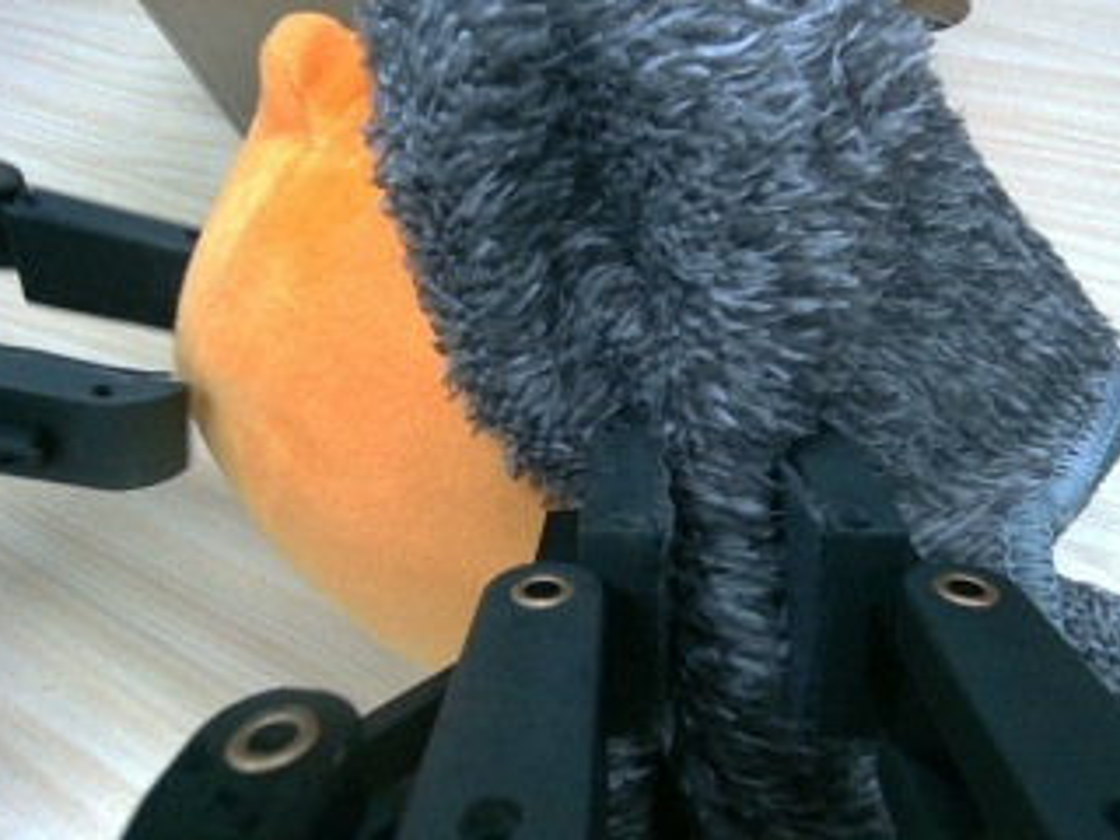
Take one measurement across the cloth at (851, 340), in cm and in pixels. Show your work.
Real size ≈ 7.7 cm
Endpoints: (510, 461), (1065, 265)
Size in pixels = √((1065 − 510)² + (461 − 265)²) = 589 px
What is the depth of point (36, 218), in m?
0.144
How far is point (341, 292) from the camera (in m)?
0.109
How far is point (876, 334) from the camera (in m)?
0.095
